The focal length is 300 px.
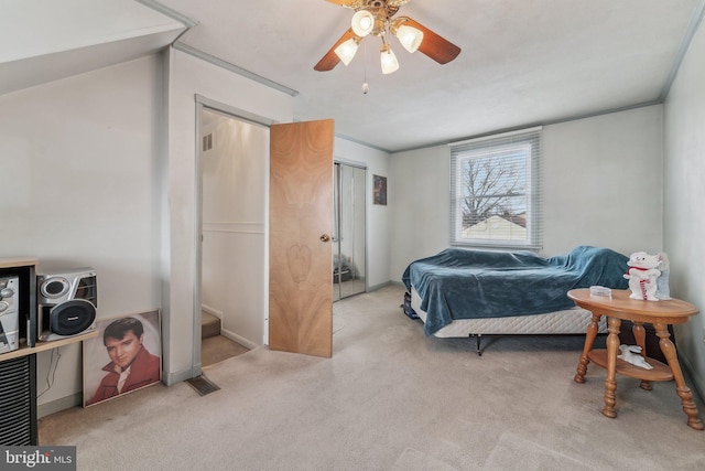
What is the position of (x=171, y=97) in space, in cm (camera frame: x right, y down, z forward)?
(-127, -97, 211)

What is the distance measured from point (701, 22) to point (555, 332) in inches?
93.1

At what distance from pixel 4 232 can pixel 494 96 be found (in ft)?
12.8

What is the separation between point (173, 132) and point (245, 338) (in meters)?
2.05

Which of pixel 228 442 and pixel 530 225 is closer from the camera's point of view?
pixel 228 442

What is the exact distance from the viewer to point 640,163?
10.8 ft

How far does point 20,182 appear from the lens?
1688 mm

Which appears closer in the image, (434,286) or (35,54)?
(35,54)

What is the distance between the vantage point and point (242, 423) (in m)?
1.73

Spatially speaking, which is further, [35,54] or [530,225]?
[530,225]

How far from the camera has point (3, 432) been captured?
1399 mm

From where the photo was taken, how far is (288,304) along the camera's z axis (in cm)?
268

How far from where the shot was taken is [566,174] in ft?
12.3

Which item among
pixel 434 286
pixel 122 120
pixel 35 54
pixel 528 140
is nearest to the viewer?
pixel 35 54

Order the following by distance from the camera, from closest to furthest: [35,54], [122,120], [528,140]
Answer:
[35,54] < [122,120] < [528,140]

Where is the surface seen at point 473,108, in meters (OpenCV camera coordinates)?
(1.36, -1.43, 3.39)

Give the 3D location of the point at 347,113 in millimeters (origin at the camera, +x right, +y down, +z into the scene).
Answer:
(-59, -1448, 3561)

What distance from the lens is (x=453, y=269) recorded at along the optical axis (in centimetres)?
324

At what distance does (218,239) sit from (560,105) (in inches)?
162

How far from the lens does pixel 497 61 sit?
7.89 ft

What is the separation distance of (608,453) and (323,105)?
138 inches

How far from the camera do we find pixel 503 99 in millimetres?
3152

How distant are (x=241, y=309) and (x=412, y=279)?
6.23 ft
